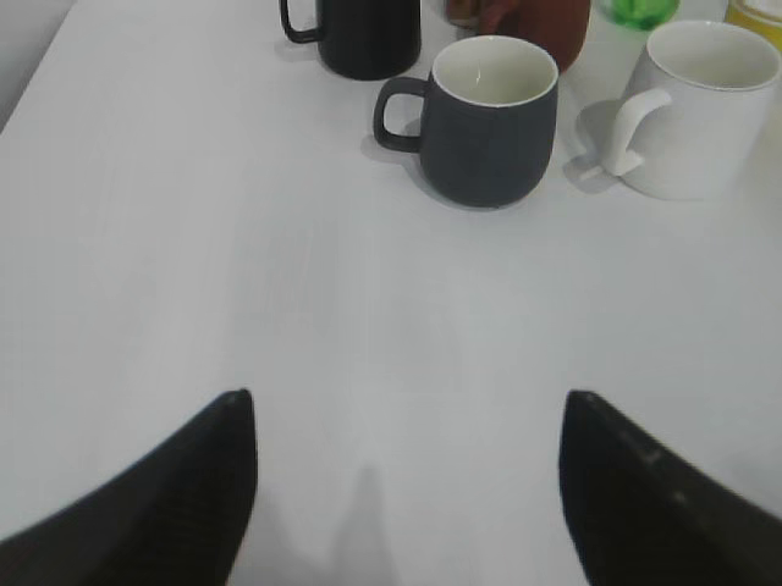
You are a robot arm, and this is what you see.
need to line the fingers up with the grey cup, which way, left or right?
Right
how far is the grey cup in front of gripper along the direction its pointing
25.5 centimeters
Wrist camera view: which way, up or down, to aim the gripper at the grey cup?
Up
